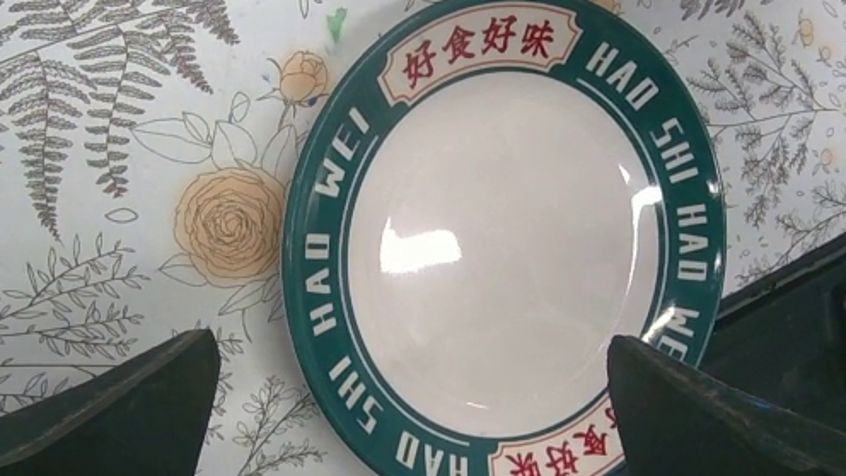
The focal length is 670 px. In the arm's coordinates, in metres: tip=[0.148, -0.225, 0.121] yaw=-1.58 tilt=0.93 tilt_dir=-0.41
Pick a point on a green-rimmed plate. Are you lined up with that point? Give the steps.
Green-rimmed plate: pixel (507, 239)
Where the gripper would land if lowered straight down: (302, 316)
Offset right in the picture ≈ 0.093 m
Offset up in the picture ≈ 0.025 m
Picture right, in the arm's axes = (cos(yaw), sin(yaw)) = (cos(-1.58), sin(-1.58)) = (-0.009, -1.000)
Picture up, in the arm's axes = (-sin(yaw), cos(yaw)) = (1.000, -0.009)
Move = offset right × picture right + offset up × picture up = 0.093 × (-0.009, -1.000) + 0.025 × (1.000, -0.009) = (0.024, -0.093) m
New position = tip + move = (0.148, -0.225) + (0.024, -0.093) = (0.172, -0.318) m
Length of the move = √(0.024² + (-0.093)²) = 0.096 m
Lined up (within 0.02 m)? 0.096 ≥ 0.02, so no
